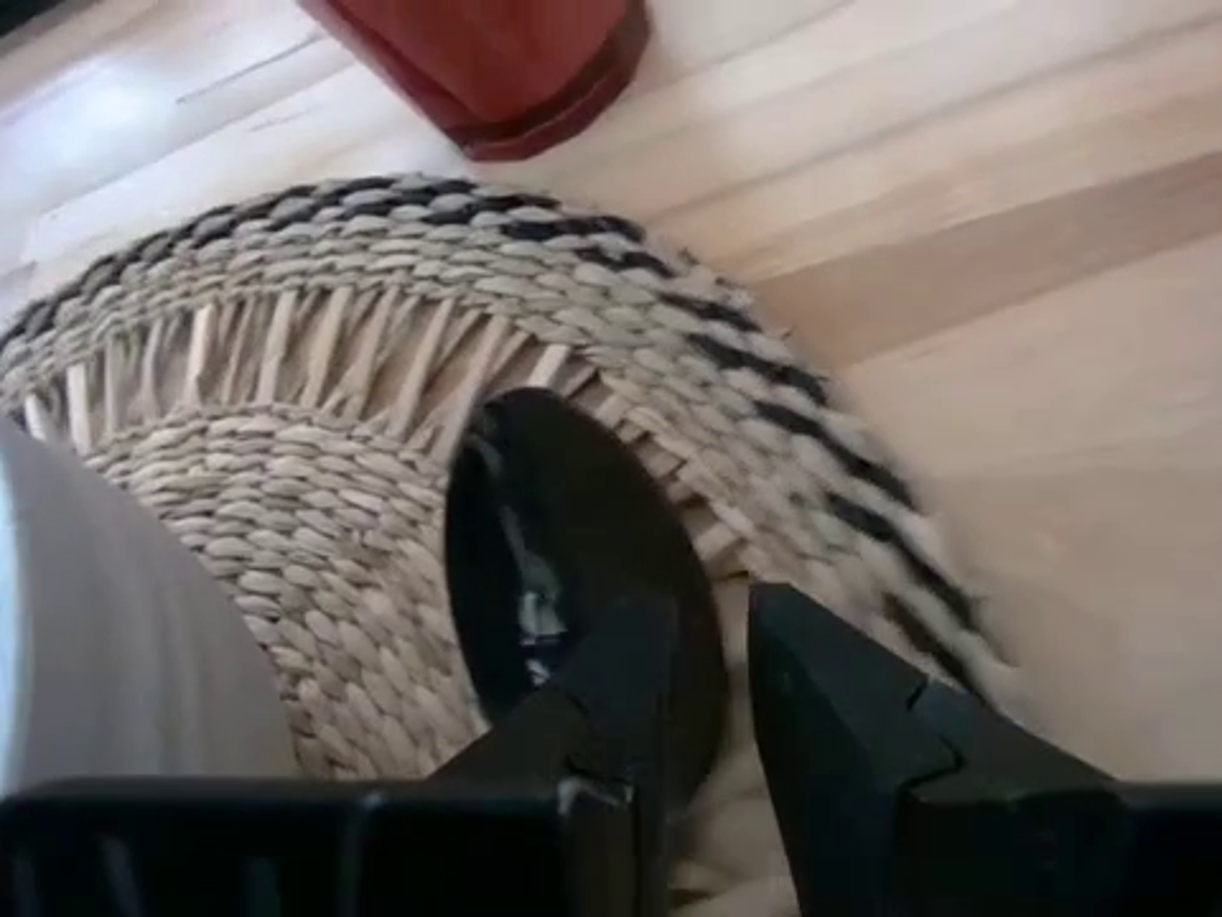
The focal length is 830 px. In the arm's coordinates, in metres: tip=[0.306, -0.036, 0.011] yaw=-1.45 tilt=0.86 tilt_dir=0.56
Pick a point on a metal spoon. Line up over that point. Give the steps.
Metal spoon: pixel (566, 574)
Spot straight below the gripper: (772, 633)
Offset right in the picture ≈ -0.021 m
Offset up in the picture ≈ 0.005 m
Picture right, in the arm's axes = (cos(yaw), sin(yaw)) = (cos(-1.45), sin(-1.45)) = (0.121, -0.993)
Picture up, in the arm's axes = (-sin(yaw), cos(yaw)) = (0.993, 0.121)
Move = offset right × picture right + offset up × picture up = -0.021 × (0.121, -0.993) + 0.005 × (0.993, 0.121) = (0.002, 0.021) m
New position = tip + move = (0.306, -0.036) + (0.002, 0.021) = (0.308, -0.015) m
Length of the move = √(0.002² + 0.021²) = 0.021 m
Already lined up (within 0.02 m)? 0.021 ≥ 0.02, so no
